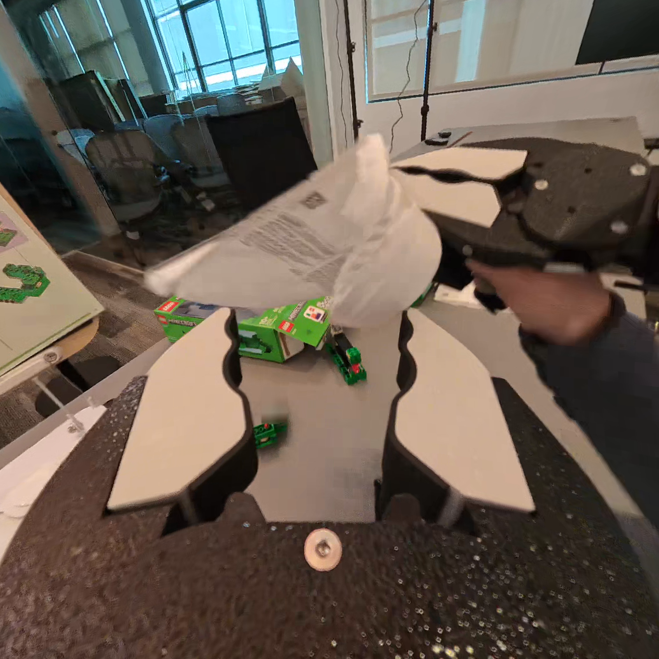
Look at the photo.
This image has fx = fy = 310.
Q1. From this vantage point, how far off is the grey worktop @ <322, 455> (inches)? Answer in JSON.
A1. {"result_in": 15.6}

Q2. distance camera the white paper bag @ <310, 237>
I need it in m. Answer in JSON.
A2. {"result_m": 0.140}

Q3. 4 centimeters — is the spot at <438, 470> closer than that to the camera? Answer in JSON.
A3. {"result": false}

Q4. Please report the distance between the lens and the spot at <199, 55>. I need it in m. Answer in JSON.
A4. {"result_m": 4.738}

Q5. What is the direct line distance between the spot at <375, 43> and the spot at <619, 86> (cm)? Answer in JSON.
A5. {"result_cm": 239.6}

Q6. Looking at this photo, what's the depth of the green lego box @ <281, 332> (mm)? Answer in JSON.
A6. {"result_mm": 489}

